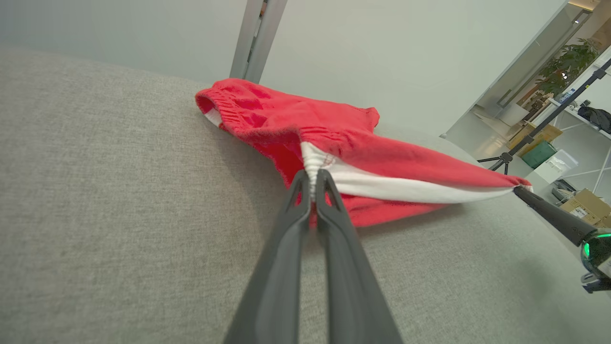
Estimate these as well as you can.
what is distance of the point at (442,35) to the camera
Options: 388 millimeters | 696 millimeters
696 millimeters

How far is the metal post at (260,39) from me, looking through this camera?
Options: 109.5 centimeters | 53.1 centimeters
53.1 centimeters

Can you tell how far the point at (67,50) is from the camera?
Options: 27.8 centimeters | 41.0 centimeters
41.0 centimeters

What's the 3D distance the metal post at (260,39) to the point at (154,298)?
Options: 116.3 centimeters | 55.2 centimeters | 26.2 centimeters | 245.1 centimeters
55.2 centimeters

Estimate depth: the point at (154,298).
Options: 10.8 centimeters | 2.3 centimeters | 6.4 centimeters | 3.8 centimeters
10.8 centimeters

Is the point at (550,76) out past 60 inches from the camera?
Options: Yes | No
Yes

